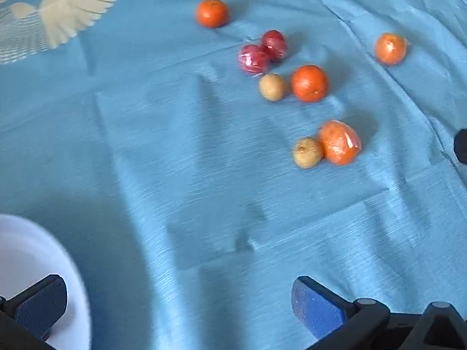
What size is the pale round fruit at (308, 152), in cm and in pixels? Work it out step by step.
Real size ≈ 2.6 cm
Edges: (308, 137), (308, 168)
Apparent size = 168 − 137 = 31 px
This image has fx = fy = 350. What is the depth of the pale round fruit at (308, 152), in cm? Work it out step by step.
Depth = focal length × real size ÷ apparent size = 350 × 2.6 ÷ 31 = 29.4 cm
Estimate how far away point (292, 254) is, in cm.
25.8
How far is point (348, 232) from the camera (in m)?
0.26
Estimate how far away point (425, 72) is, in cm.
32.1
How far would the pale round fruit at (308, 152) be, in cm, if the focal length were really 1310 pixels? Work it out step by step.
Depth = focal length × real size ÷ apparent size = 1310 × 2.6 ÷ 31 = 109.9 cm
